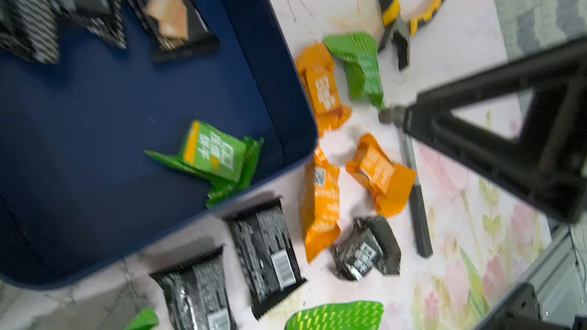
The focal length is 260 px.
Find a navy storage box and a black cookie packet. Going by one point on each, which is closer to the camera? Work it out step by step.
Navy storage box: at (34, 138), depth ≈ 15.9 cm
Black cookie packet: at (178, 33), depth ≈ 18.8 cm
Compare the depths: 15.9 < 18.8
Closer: navy storage box
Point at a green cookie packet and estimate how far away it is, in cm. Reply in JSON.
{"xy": [354, 48], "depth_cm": 28.2}
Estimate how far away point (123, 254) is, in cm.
13.1
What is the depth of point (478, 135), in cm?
13.1
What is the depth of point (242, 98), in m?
0.223
